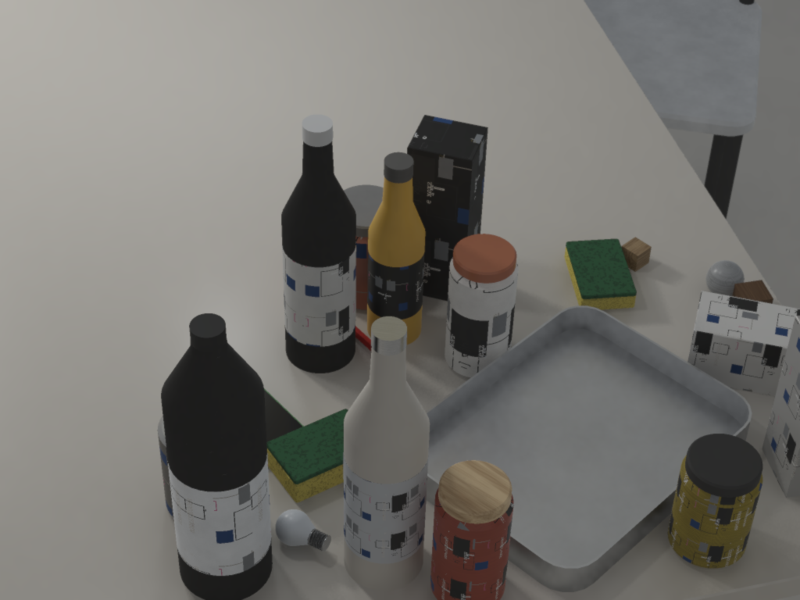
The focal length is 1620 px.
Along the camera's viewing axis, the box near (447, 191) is 1.7 m out.
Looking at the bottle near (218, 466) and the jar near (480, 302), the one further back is the jar.
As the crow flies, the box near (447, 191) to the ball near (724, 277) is 0.3 m.
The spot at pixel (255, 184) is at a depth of 2.0 m.
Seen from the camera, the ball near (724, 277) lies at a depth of 1.8 m.
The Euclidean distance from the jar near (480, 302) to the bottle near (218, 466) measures 0.4 m.
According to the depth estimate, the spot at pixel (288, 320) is 1.7 m from the camera.
